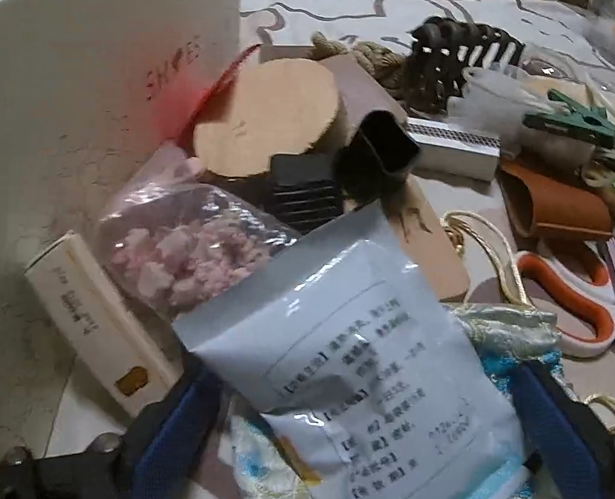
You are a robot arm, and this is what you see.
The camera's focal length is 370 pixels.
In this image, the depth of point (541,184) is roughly 5.2 inches.
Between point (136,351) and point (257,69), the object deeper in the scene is point (257,69).
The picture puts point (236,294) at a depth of 3.7 inches.
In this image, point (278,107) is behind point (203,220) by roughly 1.1 inches.
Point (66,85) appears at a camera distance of 3.6 inches.
